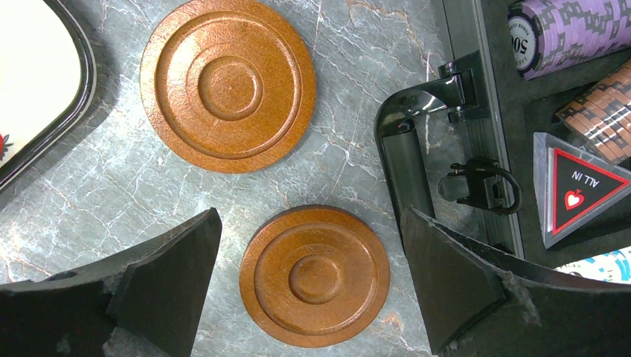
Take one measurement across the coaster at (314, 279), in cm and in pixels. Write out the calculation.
Real size ≈ 10.8 cm
Opposite edges: (239, 276), (389, 276)
Apparent size = 389 - 239 = 150 px
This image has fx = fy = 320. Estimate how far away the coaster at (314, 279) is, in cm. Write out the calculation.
Depth = focal length · real size / apparent size = 320 · 10.8 / 150 = 23.0 cm
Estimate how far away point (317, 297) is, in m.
0.239
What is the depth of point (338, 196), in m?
0.232
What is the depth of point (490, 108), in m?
0.174
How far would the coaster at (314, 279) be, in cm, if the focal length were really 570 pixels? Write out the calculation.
Depth = focal length · real size / apparent size = 570 · 10.8 / 150 = 41.0 cm
